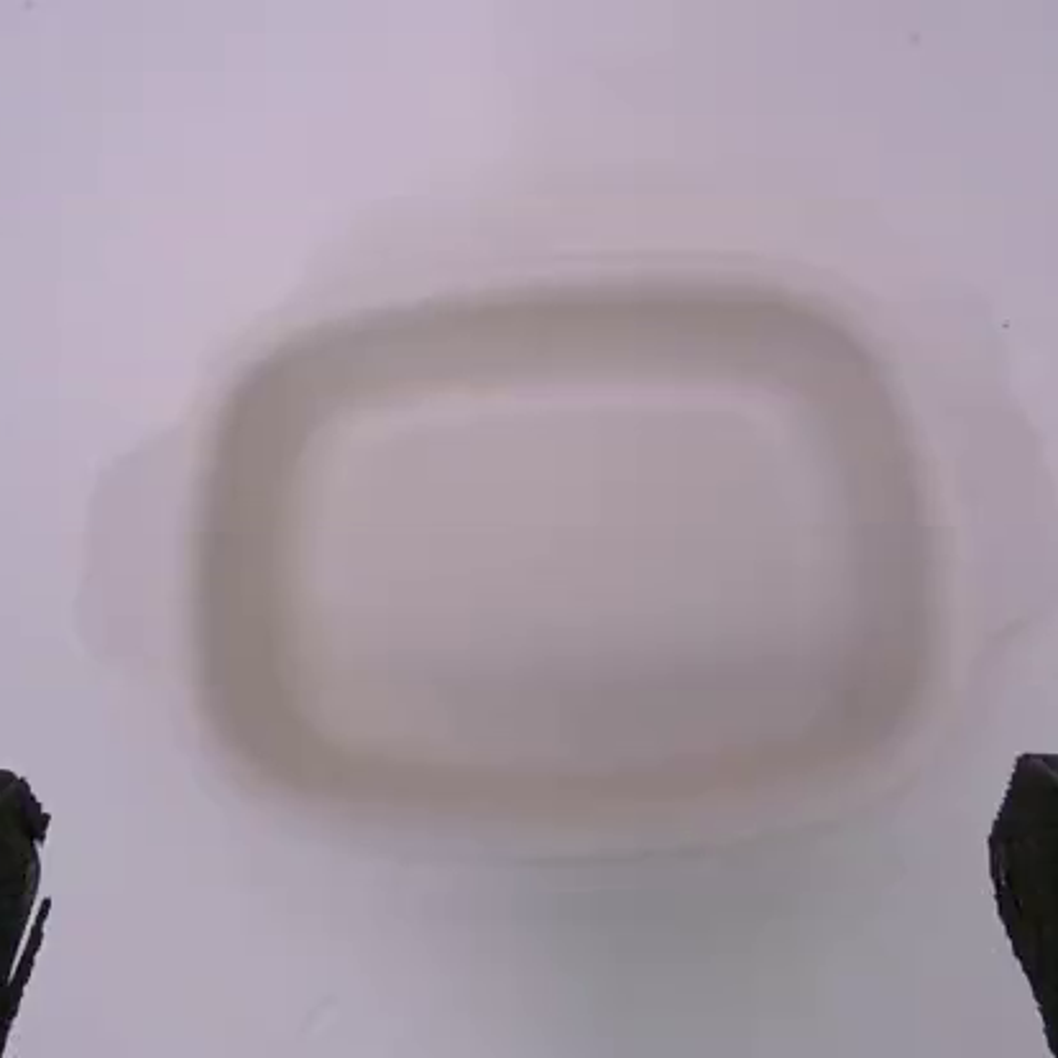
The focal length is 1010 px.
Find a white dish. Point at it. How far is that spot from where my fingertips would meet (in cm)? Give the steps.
Where the fingertips would meet: pixel (521, 823), depth ≈ 9.5 cm
White dish: pixel (581, 566), depth ≈ 27.7 cm
Ahead = object depth − fingertip depth = 27.7 − 9.5 = 18.2 cm
Right of the fingertips ≈ 1.8 cm
Down from the fingertips ≈ -0.5 cm
Straight-line distance = √(ahead² + right² + down²) = √(18.2² + 1.8² + (-0.5)²) = 18.3 cm
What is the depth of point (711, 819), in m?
0.222
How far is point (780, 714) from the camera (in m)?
0.258
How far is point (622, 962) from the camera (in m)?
0.247
